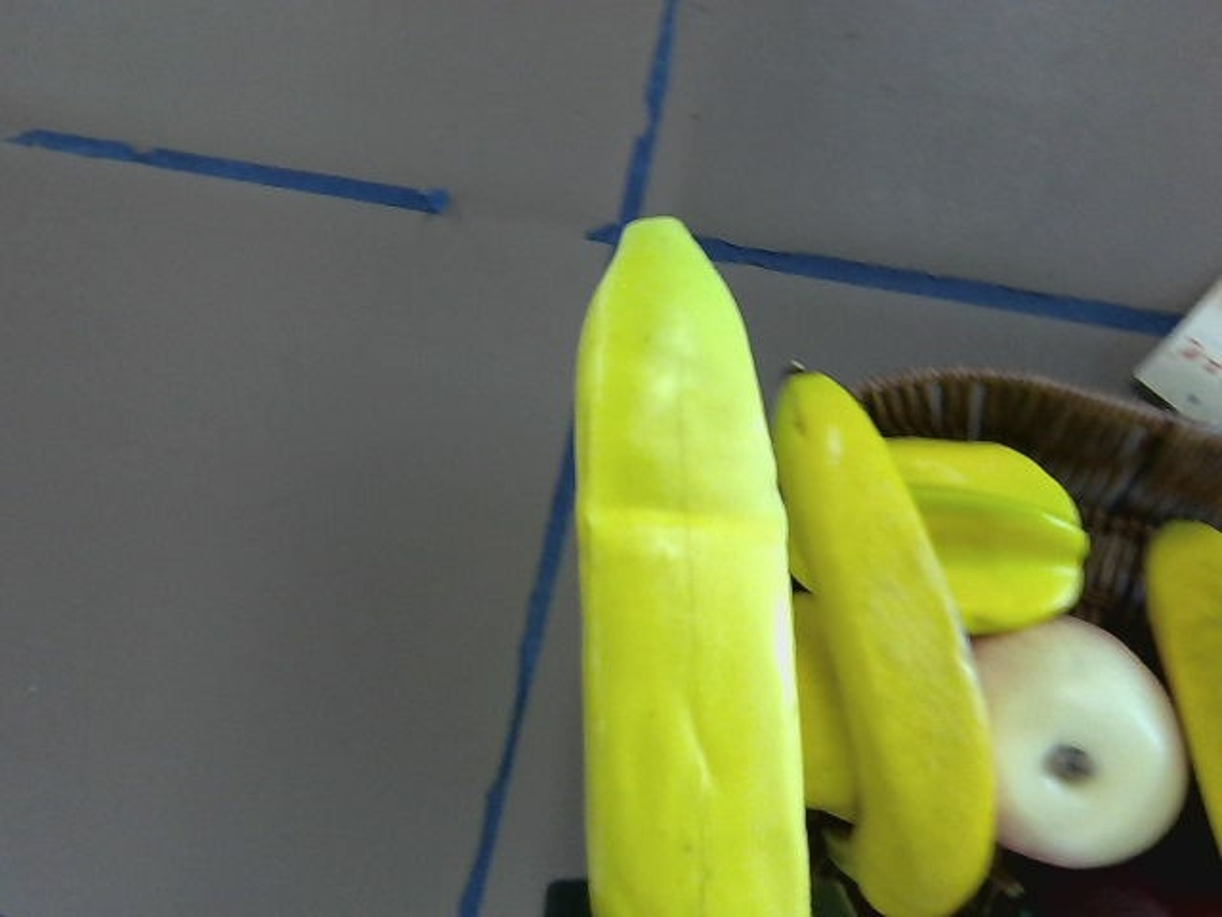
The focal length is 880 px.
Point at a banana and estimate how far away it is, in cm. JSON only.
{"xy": [694, 734], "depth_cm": 11.4}
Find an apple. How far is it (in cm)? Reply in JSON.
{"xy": [1089, 744], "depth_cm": 24.8}
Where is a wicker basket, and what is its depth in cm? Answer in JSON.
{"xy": [1138, 467], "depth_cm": 31.1}
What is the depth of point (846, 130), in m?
0.39
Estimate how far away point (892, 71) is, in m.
0.39
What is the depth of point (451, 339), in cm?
42.5
